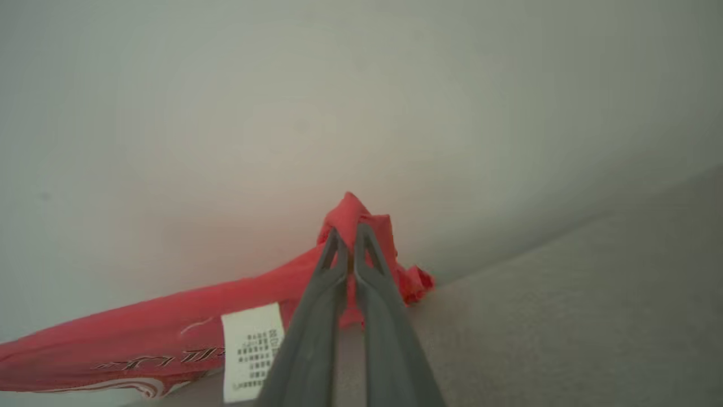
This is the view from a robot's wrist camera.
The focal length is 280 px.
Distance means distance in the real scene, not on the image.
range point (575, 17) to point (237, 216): 15 inches.
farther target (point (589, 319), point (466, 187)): Point (466, 187).
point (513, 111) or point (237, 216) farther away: Point (237, 216).
